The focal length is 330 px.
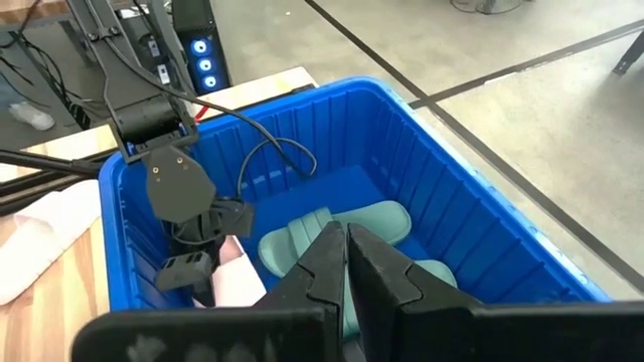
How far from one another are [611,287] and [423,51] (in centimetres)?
196.8

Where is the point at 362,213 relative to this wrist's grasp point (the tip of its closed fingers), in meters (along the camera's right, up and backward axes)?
(0.061, -0.042, -0.469)

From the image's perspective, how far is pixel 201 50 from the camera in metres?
1.916

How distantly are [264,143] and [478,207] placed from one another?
0.332 meters

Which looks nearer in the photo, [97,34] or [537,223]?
[97,34]

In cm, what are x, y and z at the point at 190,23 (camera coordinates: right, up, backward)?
(-73.3, 87.1, -182.8)

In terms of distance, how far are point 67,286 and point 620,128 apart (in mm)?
2755

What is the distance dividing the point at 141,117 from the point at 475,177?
0.400m

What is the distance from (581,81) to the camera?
2.328 meters

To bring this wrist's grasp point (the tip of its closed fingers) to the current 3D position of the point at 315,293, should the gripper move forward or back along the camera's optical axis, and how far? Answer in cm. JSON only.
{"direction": "back", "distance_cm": 4.7}

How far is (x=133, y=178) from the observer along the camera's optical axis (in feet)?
1.490

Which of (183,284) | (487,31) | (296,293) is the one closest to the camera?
(296,293)

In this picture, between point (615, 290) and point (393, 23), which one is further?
point (393, 23)

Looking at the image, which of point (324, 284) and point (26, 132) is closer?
point (324, 284)

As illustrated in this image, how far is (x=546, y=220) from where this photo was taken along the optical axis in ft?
5.298

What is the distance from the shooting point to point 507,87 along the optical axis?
2.295m

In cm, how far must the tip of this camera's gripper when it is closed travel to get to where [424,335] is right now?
5.8

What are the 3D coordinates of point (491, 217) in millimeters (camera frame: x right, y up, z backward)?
(207, -47, -399)

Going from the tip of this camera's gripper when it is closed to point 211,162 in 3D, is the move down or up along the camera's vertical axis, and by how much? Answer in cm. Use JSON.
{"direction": "up", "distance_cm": 4.5}

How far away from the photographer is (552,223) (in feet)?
5.253

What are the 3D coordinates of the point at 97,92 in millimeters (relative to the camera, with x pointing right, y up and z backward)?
(-1409, 548, -2044)

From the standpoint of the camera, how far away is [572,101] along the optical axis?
2.192m

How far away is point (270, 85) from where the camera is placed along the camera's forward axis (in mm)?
882

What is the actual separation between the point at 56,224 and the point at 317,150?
1.526 feet

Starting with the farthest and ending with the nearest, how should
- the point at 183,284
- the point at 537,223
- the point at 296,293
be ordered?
1. the point at 537,223
2. the point at 183,284
3. the point at 296,293

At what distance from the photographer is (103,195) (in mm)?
403

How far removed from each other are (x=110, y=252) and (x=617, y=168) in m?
2.381
